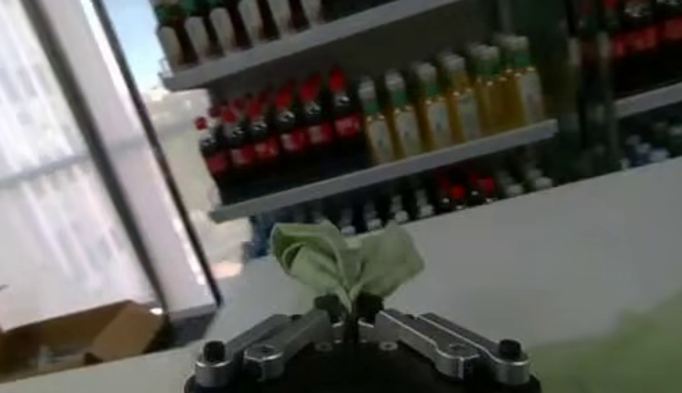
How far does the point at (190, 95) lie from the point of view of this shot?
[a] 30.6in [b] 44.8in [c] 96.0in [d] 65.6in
[d]
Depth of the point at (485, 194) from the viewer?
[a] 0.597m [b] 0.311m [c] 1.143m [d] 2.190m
[c]
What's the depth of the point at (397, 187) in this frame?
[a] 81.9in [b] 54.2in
[b]
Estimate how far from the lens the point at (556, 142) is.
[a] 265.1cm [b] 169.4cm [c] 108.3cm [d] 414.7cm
[c]
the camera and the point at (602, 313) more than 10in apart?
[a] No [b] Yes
[b]
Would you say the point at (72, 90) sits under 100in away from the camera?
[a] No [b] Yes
[b]
